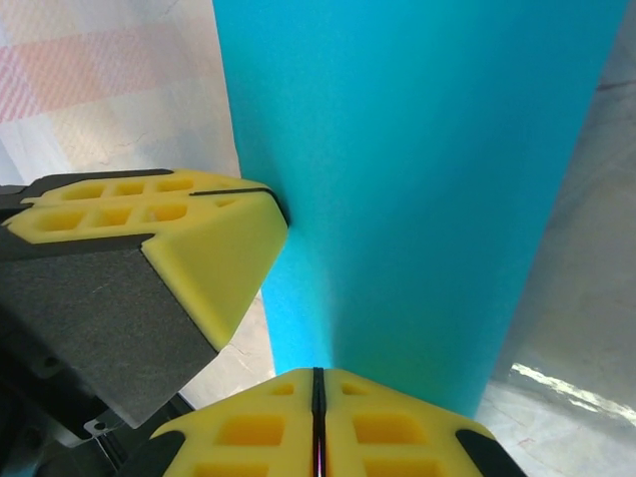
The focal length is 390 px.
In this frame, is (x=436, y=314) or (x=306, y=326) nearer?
(x=436, y=314)

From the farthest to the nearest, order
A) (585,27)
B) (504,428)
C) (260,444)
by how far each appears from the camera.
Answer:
(504,428)
(260,444)
(585,27)

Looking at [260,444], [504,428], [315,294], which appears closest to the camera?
[260,444]

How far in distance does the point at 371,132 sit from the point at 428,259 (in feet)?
0.093

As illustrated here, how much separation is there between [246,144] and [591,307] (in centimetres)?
9.0

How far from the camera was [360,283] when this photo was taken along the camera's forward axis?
0.102 meters

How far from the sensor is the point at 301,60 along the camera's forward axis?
8.2 centimetres

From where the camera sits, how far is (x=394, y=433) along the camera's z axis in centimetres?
7.1

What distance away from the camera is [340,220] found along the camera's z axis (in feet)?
0.318

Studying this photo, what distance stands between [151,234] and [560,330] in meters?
0.083

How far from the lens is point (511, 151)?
61mm

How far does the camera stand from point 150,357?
9.5 centimetres

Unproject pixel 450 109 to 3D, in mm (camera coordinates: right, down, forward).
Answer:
(22, -21, 64)

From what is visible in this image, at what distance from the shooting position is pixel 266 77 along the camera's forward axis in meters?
0.093

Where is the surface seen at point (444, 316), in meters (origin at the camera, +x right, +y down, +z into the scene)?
(0.028, 0.017, 0.086)

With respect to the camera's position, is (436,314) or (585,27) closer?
(585,27)

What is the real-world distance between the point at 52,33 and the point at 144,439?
37.1 centimetres

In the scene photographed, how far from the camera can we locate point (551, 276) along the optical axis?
0.223 ft

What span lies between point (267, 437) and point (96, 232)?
5.7 cm

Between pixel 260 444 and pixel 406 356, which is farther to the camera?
pixel 406 356

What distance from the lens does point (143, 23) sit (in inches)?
4.83

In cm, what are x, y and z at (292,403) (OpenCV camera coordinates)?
(-0.5, 3.0, 7.2)

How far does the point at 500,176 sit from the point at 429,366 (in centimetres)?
5.4
